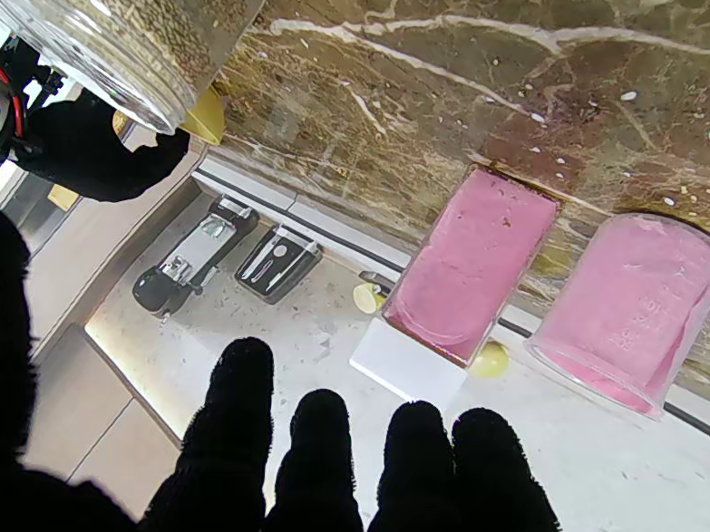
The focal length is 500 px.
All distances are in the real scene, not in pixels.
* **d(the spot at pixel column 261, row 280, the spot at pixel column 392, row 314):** 43.5 cm.
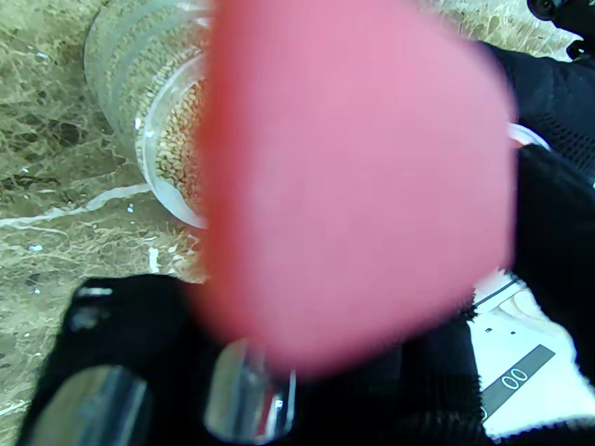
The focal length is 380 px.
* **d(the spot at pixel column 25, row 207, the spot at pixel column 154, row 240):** 7.9 cm.
